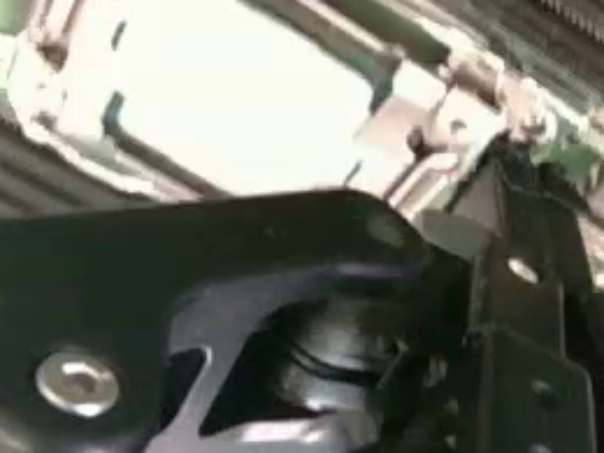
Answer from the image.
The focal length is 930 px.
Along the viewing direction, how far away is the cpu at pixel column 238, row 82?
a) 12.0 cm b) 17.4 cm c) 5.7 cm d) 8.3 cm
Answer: b) 17.4 cm
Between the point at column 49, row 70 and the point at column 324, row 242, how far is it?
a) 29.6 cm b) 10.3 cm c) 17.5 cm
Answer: b) 10.3 cm
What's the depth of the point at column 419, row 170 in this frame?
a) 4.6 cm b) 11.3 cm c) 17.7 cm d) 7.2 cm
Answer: c) 17.7 cm
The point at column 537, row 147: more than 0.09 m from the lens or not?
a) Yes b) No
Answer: a) Yes
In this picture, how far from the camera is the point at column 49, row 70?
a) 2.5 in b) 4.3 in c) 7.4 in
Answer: c) 7.4 in
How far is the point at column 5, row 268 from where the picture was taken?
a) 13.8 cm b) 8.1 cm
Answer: b) 8.1 cm
